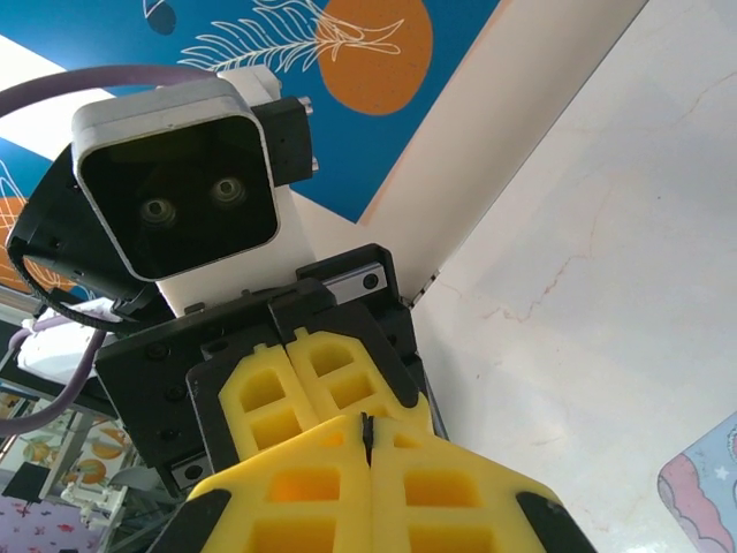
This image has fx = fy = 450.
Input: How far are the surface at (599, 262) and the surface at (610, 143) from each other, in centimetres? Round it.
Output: 15 cm.
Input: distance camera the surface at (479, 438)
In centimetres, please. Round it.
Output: 47 cm.
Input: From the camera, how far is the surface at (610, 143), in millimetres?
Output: 488 mm.
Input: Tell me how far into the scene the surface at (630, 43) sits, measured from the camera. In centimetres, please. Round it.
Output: 53 cm.
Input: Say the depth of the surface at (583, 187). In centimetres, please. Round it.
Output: 50 cm.
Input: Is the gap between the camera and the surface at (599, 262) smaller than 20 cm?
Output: No.
